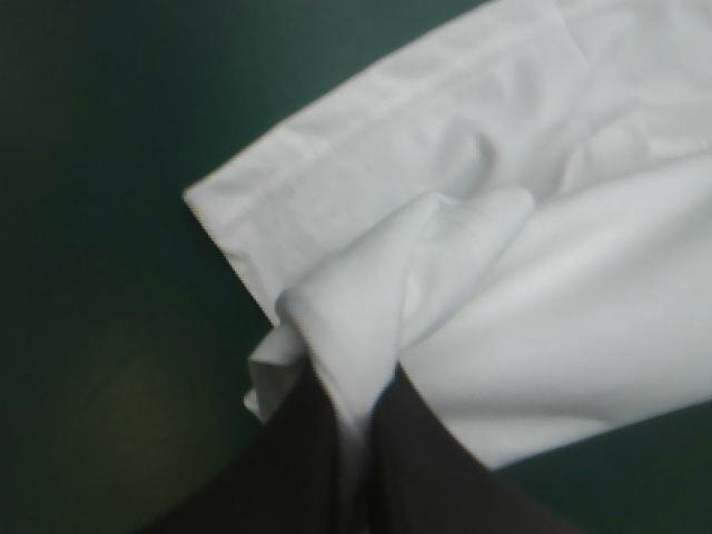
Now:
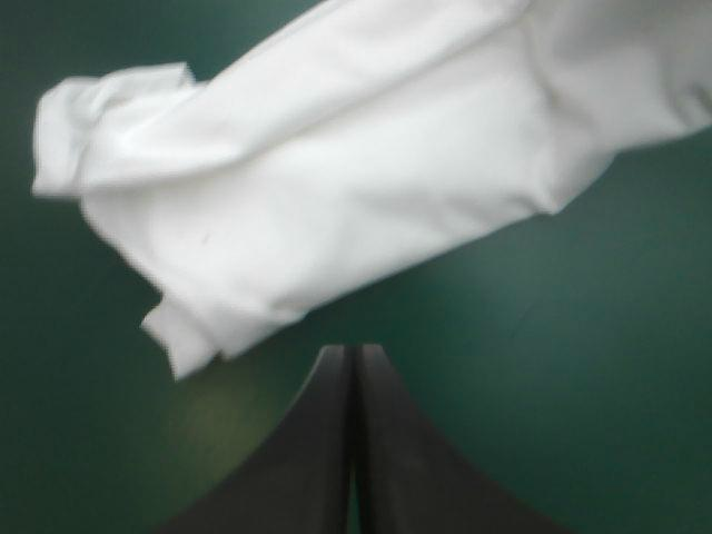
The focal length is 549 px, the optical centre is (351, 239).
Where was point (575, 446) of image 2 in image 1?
out of view
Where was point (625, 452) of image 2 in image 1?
out of view
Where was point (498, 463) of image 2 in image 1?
out of view
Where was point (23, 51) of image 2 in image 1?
out of view
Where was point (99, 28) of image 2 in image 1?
out of view
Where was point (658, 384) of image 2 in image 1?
out of view
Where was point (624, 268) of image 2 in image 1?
out of view
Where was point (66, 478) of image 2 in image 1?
out of view
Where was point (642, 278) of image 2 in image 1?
out of view
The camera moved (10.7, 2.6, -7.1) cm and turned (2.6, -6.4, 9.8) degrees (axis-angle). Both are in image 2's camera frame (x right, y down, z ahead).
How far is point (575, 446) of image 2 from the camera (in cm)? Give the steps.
Match in image 1: out of view, so can't triangulate
Estimated depth ~ 27.0 cm
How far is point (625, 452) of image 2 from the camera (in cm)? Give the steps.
Match in image 1: out of view, so can't triangulate
Estimated depth ~ 26.7 cm
